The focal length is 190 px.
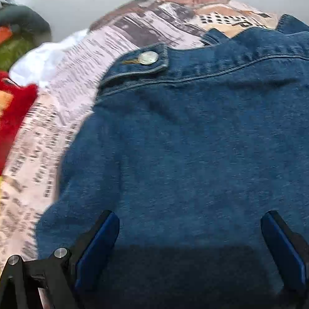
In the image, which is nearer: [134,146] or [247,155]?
[247,155]

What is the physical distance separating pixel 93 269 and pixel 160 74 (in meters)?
0.149

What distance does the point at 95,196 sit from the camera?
4.73 inches

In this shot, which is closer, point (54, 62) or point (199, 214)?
point (199, 214)

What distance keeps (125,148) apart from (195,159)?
5.2 cm

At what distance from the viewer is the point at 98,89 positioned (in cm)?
16.7

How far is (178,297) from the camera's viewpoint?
83 mm

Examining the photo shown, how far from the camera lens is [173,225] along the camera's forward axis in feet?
0.353

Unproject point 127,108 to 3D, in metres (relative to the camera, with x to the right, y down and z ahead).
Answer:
(-0.023, -0.037, 0.154)

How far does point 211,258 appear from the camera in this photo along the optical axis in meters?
0.092

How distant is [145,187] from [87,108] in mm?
155

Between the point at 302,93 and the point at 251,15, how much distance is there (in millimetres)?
380

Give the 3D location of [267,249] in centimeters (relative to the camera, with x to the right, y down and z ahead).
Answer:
(6.2, 5.5, 8.6)

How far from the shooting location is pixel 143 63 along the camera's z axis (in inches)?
6.14

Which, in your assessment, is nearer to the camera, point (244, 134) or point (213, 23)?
point (244, 134)

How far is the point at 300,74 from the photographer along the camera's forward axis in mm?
122

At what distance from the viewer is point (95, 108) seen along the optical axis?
16.1cm
